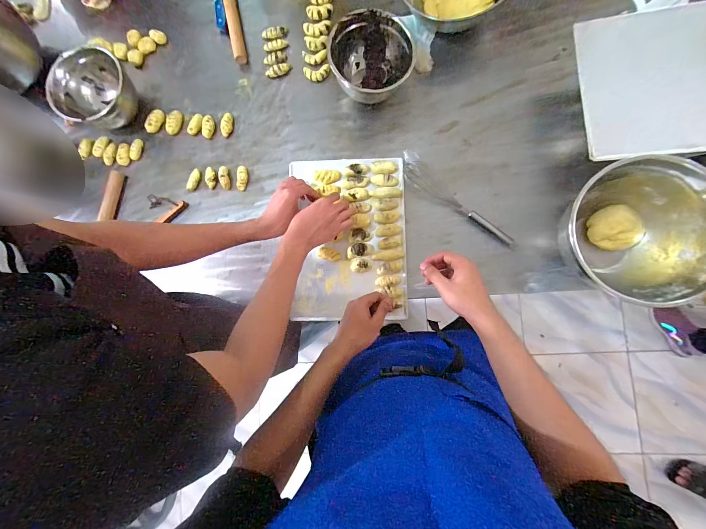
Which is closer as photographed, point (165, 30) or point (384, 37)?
point (384, 37)

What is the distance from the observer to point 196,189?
0.705 meters

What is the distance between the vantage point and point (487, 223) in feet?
2.002

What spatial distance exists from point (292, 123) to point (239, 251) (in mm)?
319

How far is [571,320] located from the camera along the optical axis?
49.38 inches

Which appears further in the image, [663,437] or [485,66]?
[663,437]

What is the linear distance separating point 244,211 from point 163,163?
0.780ft

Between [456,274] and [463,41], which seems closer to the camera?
[456,274]

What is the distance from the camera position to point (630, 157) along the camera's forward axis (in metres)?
0.462

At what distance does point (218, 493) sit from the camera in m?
0.330

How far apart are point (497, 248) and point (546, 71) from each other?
38.3 centimetres

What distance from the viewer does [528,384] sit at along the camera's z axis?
35.9 cm

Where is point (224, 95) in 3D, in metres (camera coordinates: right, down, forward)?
(-0.311, -0.409, 0.717)

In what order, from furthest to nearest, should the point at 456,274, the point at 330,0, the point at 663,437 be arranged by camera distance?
the point at 663,437 > the point at 330,0 > the point at 456,274

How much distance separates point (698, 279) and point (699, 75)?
335mm

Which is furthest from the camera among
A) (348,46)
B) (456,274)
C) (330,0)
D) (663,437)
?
(663,437)

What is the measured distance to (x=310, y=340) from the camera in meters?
0.916

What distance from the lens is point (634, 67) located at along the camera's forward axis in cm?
49.9

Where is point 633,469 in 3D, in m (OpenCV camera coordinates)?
(1.108, 0.810, 1.170)

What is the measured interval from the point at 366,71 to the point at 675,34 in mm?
531

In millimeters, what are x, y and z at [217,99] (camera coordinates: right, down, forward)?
(-327, -400, 717)

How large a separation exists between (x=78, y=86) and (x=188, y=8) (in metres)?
0.317

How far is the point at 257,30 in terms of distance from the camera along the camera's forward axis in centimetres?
71.3
